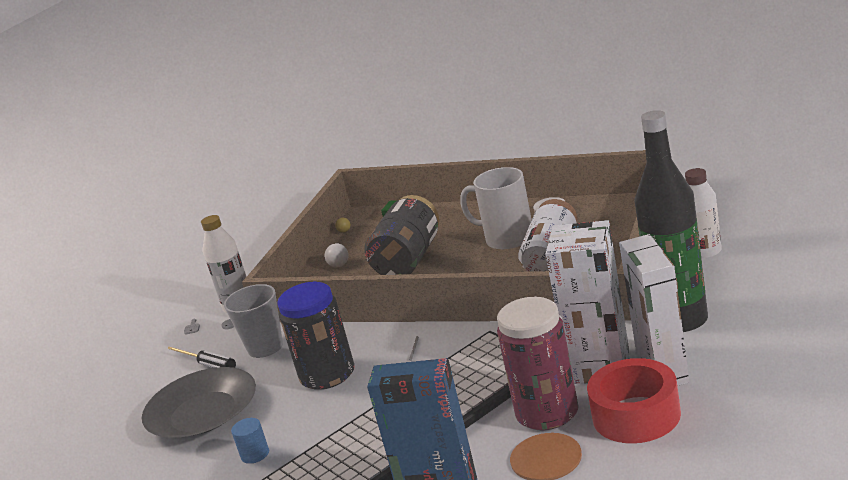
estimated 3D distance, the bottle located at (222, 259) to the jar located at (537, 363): 0.65 metres
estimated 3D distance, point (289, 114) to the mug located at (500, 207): 0.99 metres
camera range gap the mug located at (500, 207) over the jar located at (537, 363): 0.45 metres
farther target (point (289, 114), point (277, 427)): Point (289, 114)
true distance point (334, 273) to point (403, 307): 0.23 metres
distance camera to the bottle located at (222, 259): 1.82 metres
